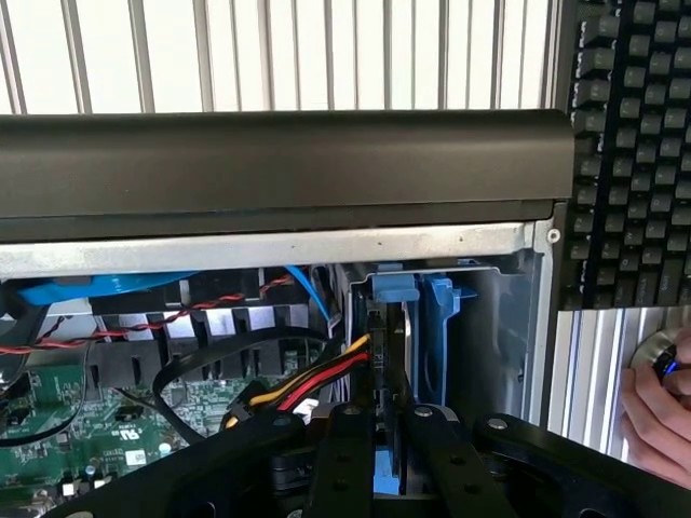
The disk at (396, 351) closer than the point at (664, 69)? Answer yes or no. Answer: yes
Please report the distance between the lens and the point at (225, 177). Answer: Estimated at 13.0 centimetres.
Of the point at (70, 118) and the point at (689, 189), is the latter farther from the camera? Answer yes or no. Answer: yes
Tell me the distance from the viewpoint to the point at (288, 438). Answer: It's roughly 9.8 centimetres from the lens.
In the actual world, the disk at (396, 351) is how far from the point at (70, 118)? Answer: About 13.8 centimetres apart.
